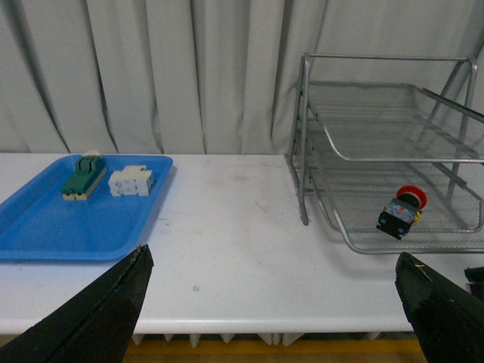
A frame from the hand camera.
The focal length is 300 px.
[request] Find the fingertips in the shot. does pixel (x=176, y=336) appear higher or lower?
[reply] Lower.
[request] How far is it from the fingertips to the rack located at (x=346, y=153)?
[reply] 34.7 centimeters.
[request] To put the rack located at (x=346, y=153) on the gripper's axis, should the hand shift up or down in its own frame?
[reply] Down.
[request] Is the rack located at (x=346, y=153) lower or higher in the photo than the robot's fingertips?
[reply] Higher.
